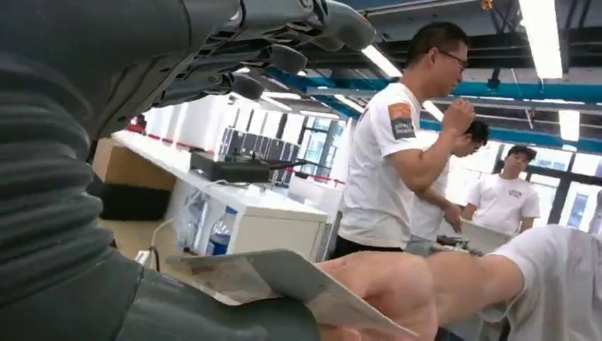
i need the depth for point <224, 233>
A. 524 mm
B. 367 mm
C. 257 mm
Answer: A
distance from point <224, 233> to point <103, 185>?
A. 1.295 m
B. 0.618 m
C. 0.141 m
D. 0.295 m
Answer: B
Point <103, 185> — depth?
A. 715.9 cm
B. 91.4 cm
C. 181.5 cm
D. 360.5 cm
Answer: B
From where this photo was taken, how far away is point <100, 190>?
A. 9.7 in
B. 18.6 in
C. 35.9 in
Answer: C
